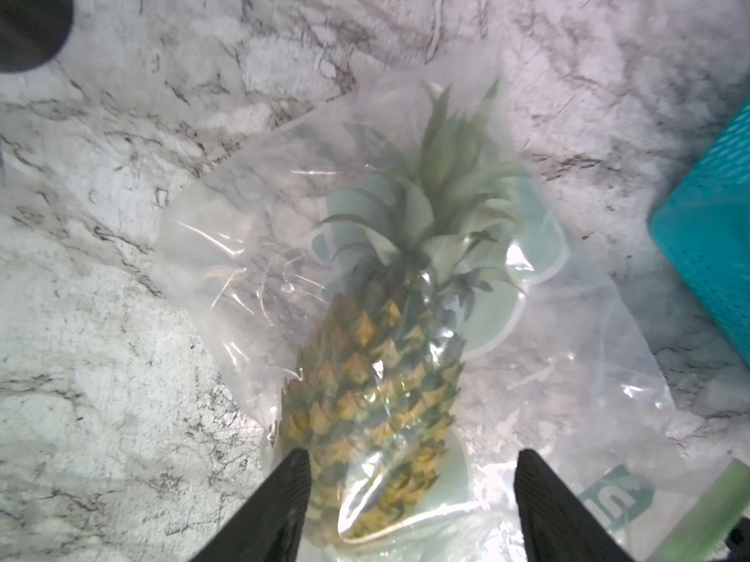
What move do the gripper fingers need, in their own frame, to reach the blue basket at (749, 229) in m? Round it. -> Right 0.18 metres, up 0.04 metres, forward 0.10 metres.
